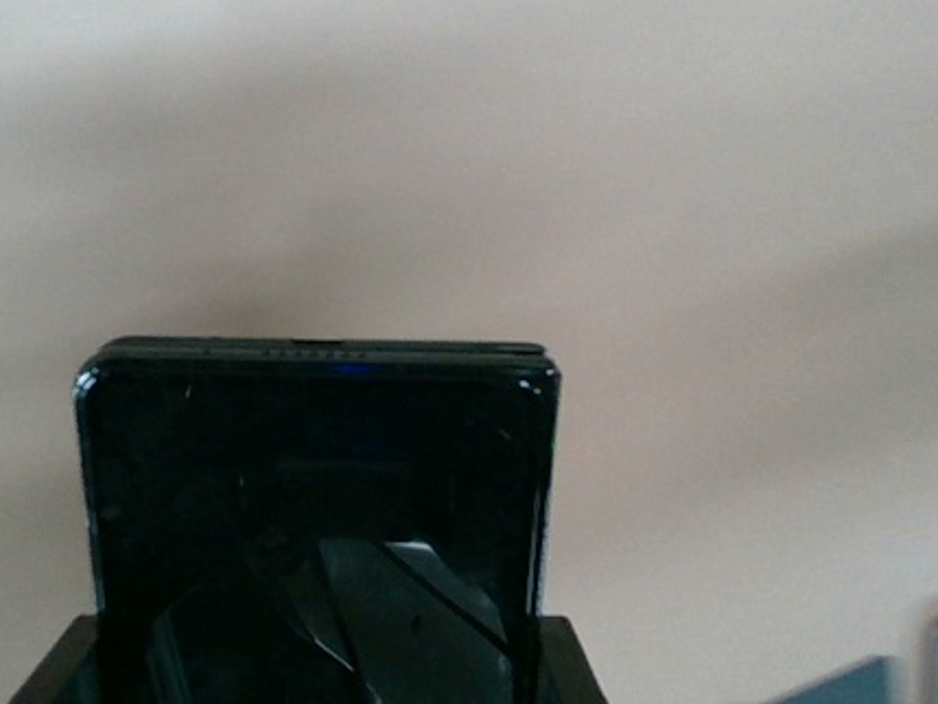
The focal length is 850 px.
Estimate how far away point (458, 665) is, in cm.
14.6
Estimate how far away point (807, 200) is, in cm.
33.4
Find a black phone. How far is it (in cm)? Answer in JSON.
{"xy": [315, 510], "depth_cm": 14.3}
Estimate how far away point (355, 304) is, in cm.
31.2
